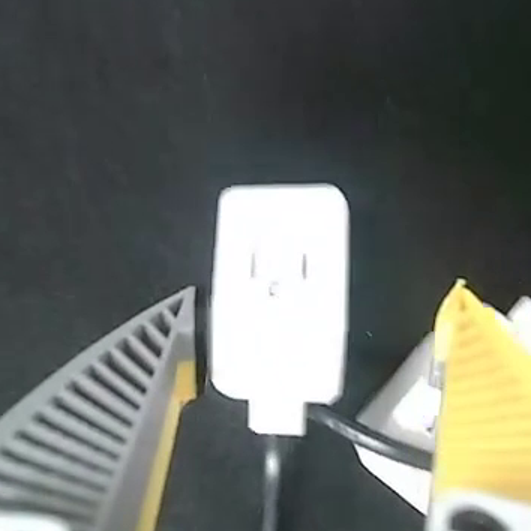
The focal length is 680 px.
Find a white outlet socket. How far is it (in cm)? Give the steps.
Position in the image: (281, 293)
Edges: (275, 435), (282, 185)
Size in pixels = √((282 − 275)² + (435 − 185)²) = 250 px
True size ≈ 4.5 cm
Distance = focal length × true size / size in pixels = 680 × 4.5 / 250 = 12.2 cm
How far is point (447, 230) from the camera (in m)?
0.175
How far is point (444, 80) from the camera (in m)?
0.172
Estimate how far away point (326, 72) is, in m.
0.173
